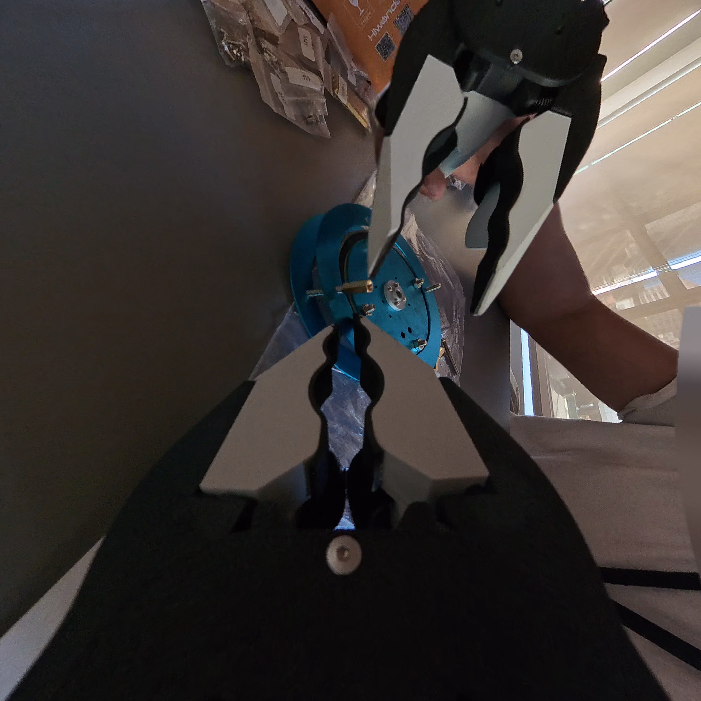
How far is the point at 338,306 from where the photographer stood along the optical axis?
15.2cm

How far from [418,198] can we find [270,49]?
7.63 inches

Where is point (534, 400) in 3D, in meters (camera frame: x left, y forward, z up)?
(-1.179, 1.882, -0.321)

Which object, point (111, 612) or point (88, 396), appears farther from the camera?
point (88, 396)

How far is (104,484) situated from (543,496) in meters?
0.120

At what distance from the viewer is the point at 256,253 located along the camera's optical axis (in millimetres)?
155

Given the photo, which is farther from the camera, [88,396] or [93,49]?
[93,49]

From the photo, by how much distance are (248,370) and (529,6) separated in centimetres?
20.6

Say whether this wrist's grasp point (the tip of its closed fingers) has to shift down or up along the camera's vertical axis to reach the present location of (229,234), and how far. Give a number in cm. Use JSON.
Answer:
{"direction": "up", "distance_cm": 4.3}

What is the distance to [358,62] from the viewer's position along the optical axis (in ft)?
1.010

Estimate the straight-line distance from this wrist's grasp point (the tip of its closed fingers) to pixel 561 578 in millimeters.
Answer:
121

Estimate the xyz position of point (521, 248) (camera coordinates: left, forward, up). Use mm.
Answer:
(-86, 148, 52)

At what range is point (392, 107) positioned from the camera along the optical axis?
13.6 cm

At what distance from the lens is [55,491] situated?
0.082 meters

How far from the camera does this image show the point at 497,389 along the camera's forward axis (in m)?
0.346

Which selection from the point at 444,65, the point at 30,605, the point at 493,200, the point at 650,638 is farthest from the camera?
the point at 650,638

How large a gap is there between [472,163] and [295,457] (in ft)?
0.745

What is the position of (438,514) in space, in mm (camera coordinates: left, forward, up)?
(-18, 61, -34)

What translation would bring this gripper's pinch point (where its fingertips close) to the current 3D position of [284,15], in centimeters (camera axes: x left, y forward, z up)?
(4.6, 5.3, 21.9)

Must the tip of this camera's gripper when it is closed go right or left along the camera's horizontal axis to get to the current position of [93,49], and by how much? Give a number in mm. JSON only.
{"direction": "left", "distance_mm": 108}

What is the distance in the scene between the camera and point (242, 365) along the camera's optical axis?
5.19 inches

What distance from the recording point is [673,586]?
251 millimetres

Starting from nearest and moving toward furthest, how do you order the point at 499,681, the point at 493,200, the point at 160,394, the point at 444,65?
the point at 499,681 → the point at 160,394 → the point at 444,65 → the point at 493,200

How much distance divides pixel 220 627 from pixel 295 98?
0.898 ft

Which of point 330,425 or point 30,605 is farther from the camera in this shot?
point 330,425

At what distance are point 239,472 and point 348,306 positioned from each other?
0.106 metres

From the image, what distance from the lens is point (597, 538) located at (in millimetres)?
298
